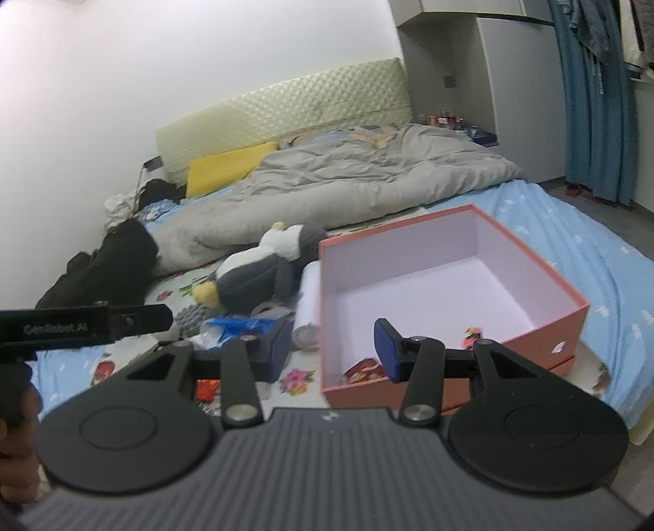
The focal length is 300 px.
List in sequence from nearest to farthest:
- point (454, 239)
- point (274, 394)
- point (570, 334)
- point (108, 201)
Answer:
1. point (570, 334)
2. point (274, 394)
3. point (454, 239)
4. point (108, 201)

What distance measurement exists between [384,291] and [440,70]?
2021mm

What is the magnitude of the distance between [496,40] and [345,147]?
1340 mm

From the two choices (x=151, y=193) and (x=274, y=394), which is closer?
(x=274, y=394)

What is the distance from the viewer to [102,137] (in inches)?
68.72

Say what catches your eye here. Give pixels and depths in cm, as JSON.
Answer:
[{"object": "headboard", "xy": [286, 110], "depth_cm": 189.9}, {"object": "yellow pillow", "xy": [229, 166], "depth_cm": 183.7}, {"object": "grey blanket", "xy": [368, 184], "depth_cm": 86.5}]

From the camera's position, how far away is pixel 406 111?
6.367 feet

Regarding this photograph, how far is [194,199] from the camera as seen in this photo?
175.5 cm

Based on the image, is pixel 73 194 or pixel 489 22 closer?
pixel 489 22

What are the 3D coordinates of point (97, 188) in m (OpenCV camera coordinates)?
(-1.676, -0.453, 1.667)

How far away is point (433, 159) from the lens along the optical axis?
3.256 ft

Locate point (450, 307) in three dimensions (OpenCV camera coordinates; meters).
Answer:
(0.203, 0.095, 0.487)

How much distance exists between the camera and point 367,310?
541 millimetres

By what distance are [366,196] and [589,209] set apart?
6.095 feet

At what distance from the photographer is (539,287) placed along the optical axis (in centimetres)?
35.0

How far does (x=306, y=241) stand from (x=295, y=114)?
62.25 inches

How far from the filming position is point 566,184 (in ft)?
6.174

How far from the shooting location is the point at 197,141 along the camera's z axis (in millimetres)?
1910
